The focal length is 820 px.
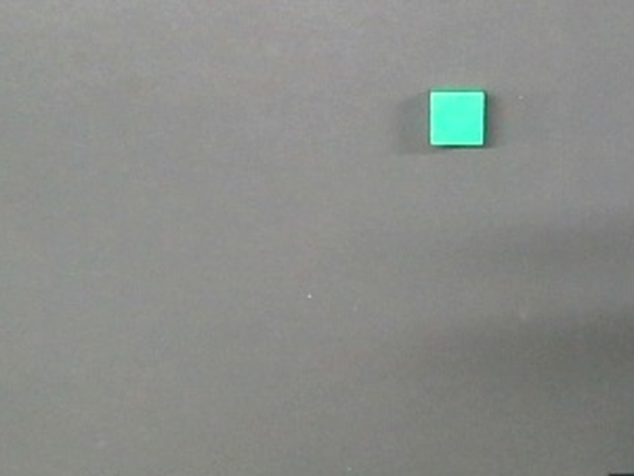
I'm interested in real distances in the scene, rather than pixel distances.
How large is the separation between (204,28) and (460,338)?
0.29 metres

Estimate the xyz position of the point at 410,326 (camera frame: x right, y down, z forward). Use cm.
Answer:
(7.0, 6.5, 60.2)

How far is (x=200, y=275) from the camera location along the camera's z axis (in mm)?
616

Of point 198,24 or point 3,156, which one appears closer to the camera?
point 198,24

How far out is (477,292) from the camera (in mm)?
589

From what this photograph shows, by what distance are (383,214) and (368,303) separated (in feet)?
0.22

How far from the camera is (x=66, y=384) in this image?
0.65m

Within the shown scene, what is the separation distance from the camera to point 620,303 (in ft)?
1.89

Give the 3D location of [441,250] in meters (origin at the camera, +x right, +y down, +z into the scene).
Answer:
(0.091, 0.009, 0.586)

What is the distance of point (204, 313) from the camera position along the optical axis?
2.043ft

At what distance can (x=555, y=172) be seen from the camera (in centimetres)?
56.2

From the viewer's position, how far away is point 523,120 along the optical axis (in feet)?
1.83

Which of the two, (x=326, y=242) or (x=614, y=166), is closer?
(x=614, y=166)

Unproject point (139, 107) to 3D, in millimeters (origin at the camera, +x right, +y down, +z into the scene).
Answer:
(-124, -92, 594)

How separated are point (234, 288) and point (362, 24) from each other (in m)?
0.21

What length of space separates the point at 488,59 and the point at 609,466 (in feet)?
1.06

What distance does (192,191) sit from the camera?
0.60 meters

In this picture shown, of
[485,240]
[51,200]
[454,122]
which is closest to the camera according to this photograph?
[454,122]

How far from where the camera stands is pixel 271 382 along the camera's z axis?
24.71 inches

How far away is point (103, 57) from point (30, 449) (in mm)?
311

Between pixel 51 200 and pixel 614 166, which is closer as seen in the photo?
pixel 614 166

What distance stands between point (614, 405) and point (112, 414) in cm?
38.4

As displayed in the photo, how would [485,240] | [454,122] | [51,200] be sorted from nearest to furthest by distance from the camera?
[454,122] < [485,240] < [51,200]
